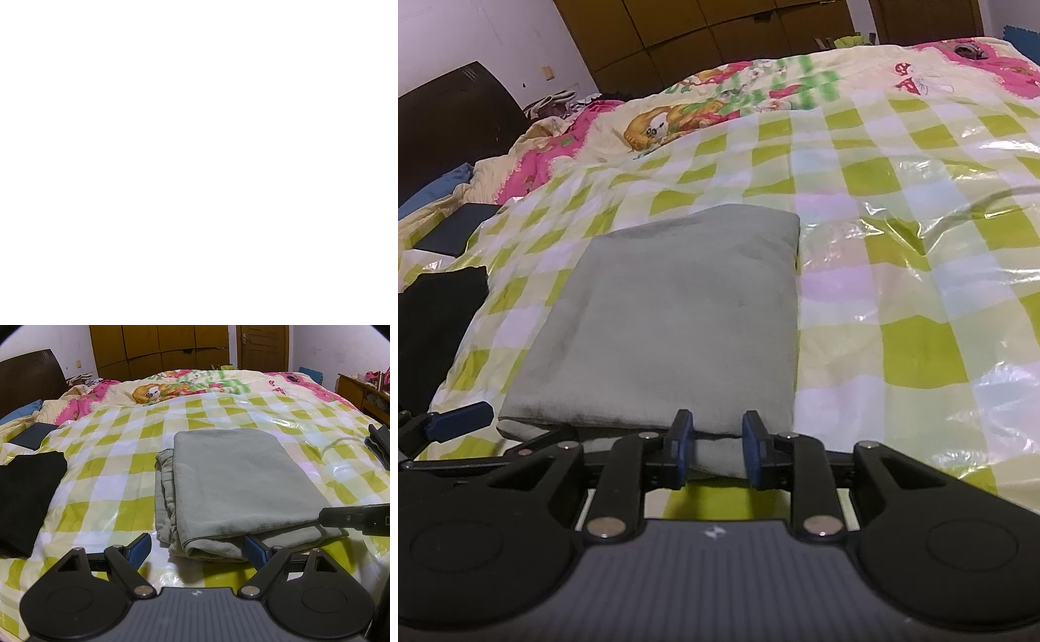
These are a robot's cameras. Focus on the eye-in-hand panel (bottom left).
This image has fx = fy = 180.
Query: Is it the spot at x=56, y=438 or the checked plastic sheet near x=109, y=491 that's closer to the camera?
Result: checked plastic sheet near x=109, y=491
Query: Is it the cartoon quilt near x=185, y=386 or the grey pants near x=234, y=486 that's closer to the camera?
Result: grey pants
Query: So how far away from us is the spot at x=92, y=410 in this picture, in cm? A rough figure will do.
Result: 59
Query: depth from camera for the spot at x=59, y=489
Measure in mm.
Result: 284
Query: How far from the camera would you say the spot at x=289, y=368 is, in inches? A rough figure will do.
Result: 89
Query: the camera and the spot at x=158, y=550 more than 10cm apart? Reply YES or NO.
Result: YES
